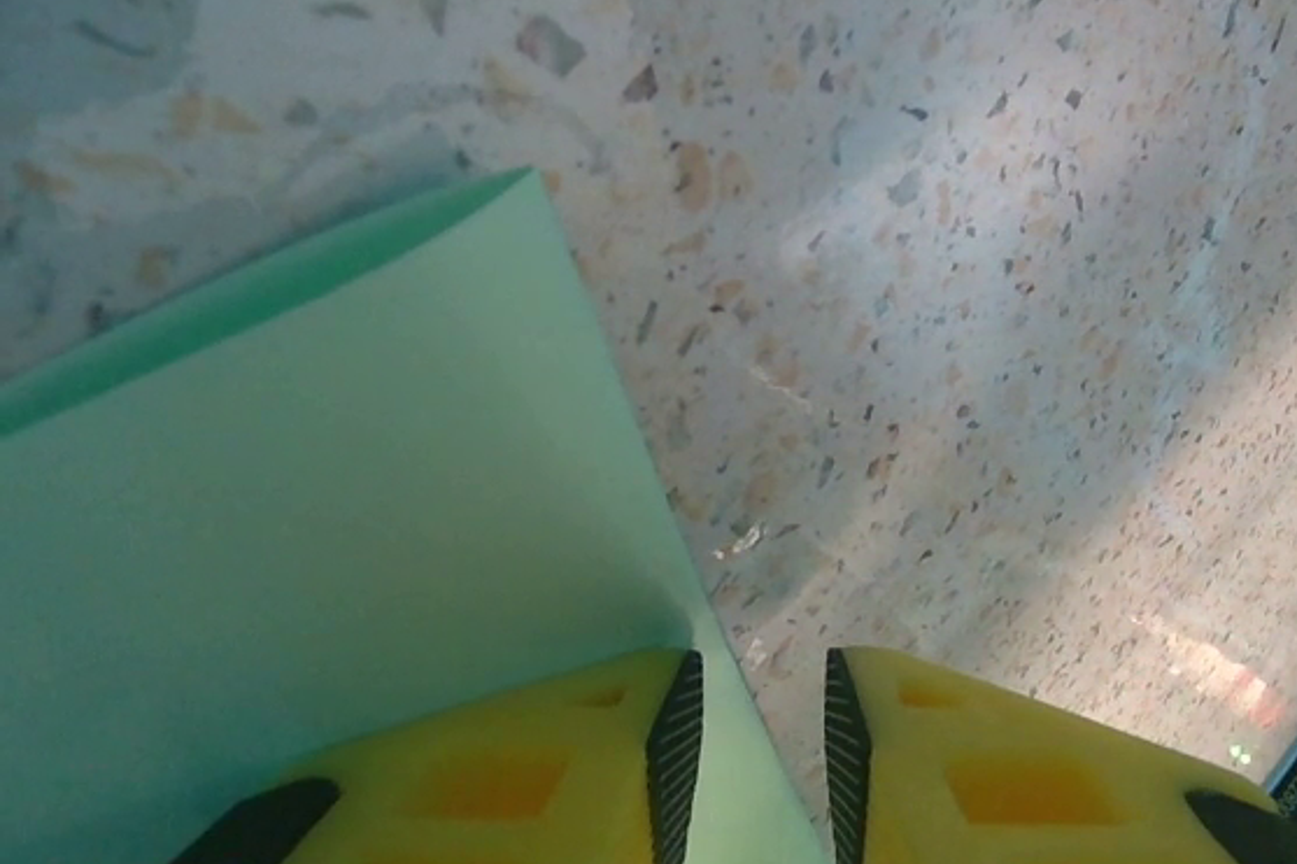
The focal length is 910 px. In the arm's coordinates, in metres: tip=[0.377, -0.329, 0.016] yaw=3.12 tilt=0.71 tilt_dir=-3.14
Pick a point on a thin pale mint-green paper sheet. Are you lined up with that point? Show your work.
Thin pale mint-green paper sheet: at (359, 504)
Going straight down, the gripper lands at: (732, 663)
Offset right in the picture ≈ -0.033 m
Offset up in the picture ≈ 0.036 m
Picture right, in the arm's axes = (cos(yaw), sin(yaw)) = (cos(3.12), sin(3.12)) = (-1.000, 0.022)
Picture up, in the arm's axes = (-sin(yaw), cos(yaw)) = (-0.022, -1.000)
Move = offset right * picture right + offset up * picture up = -0.033 * (-1.000, 0.022) + 0.036 * (-0.022, -1.000) = (0.032, -0.037) m
Goal = tip + move = (0.377, -0.329) + (0.032, -0.037) = (0.409, -0.366) m
Distance to move = sqrt(0.032^2 + (-0.037)^2) = 0.049 m
Lined up (within 0.02 m)? 0.049 >= 0.02, so no
